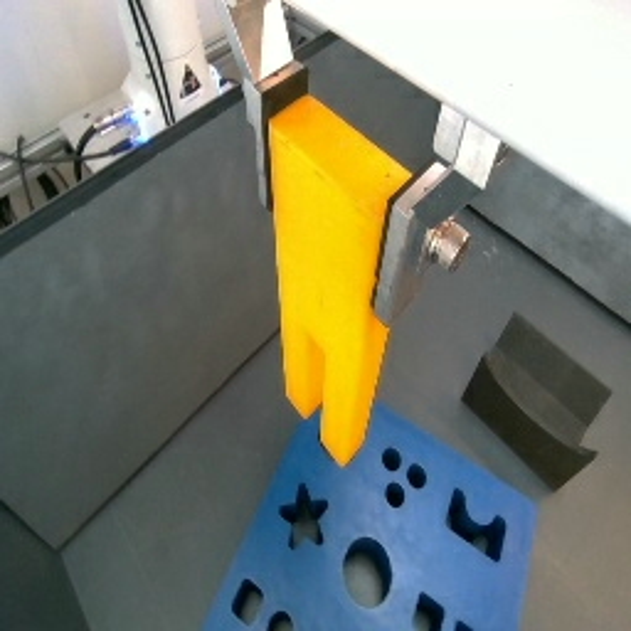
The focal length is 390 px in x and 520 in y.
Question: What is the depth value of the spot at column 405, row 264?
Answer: 11.0 cm.

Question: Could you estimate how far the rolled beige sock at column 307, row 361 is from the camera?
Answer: No rolled beige sock in this image.

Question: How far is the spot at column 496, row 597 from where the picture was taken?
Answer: 32.7 cm.

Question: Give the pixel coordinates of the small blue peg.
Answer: Not in this picture.

